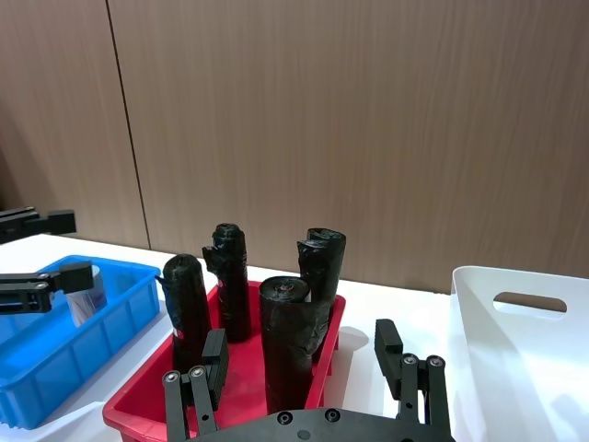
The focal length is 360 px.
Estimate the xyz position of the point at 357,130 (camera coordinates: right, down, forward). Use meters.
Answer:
(0.098, -0.138, 0.548)

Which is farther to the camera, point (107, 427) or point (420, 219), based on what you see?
point (420, 219)

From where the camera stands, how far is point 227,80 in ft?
1.920

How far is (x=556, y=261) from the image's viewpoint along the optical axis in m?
0.524

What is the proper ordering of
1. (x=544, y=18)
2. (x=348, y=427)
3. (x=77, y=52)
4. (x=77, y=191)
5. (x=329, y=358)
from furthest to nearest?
(x=77, y=191)
(x=77, y=52)
(x=544, y=18)
(x=329, y=358)
(x=348, y=427)

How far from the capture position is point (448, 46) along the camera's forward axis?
18.56 inches

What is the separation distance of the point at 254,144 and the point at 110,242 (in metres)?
0.426

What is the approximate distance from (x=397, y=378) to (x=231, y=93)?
54.9 centimetres

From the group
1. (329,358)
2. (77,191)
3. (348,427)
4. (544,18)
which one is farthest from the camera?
(77,191)

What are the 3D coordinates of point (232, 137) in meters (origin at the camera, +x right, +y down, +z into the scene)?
(-0.103, -0.143, 0.618)

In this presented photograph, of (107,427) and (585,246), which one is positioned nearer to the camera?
(107,427)

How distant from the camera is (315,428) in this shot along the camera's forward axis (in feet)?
0.340

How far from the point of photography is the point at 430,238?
573 millimetres

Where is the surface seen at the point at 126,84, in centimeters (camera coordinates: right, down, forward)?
(-29.8, -24.6, 64.4)

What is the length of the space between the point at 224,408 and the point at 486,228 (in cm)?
43.7

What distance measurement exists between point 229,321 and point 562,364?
41.4cm

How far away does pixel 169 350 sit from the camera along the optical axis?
1.253ft

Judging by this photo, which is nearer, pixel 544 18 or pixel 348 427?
pixel 348 427

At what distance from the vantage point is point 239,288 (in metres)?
0.465

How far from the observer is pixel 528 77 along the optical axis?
455 mm

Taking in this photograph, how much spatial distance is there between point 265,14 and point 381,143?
0.256 metres

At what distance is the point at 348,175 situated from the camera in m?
0.578

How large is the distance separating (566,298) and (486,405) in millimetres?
156
